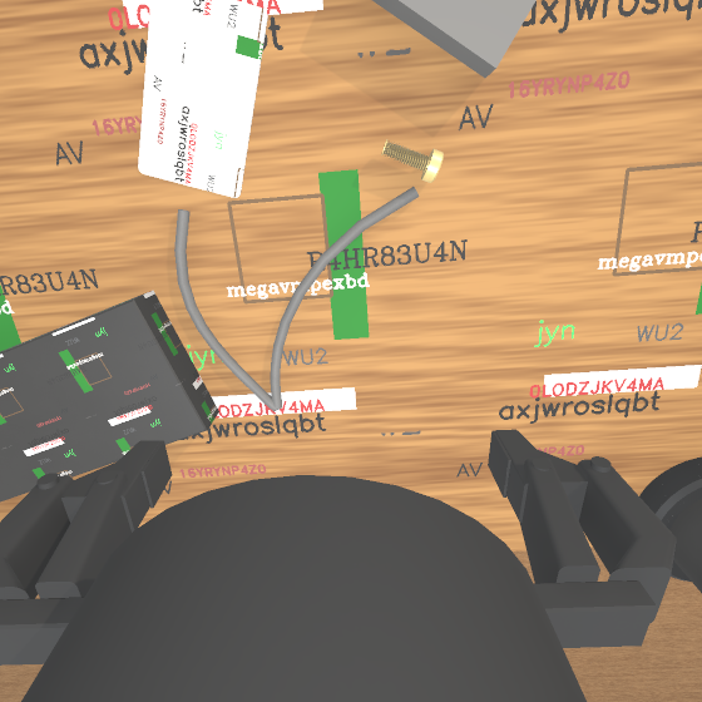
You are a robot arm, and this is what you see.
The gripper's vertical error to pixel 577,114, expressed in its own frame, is 4.1 in up.
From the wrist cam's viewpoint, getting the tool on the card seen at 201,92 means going up.
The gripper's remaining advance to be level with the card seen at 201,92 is 5.4 in.
